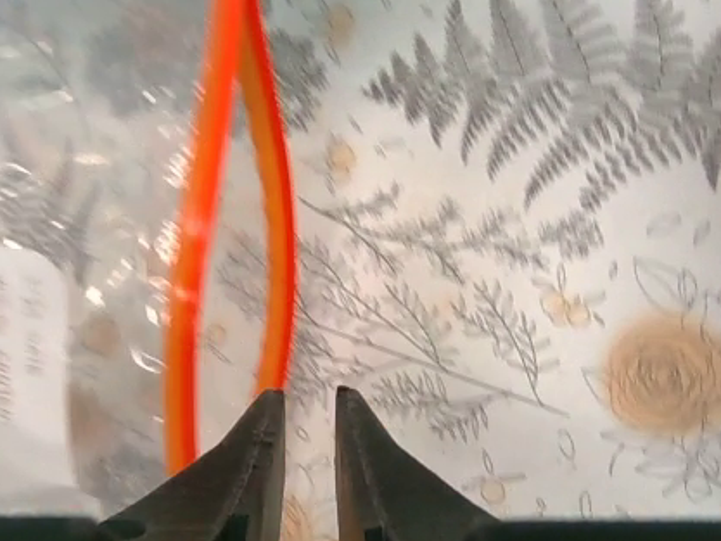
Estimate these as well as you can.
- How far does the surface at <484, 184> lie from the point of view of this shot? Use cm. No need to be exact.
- ~28 cm
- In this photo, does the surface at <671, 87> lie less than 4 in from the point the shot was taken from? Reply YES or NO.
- NO
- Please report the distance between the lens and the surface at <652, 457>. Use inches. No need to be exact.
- ~10 in
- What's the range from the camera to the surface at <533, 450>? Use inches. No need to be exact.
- ~10 in
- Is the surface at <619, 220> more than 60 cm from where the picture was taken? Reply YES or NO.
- NO
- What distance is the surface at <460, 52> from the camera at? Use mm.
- ~287 mm
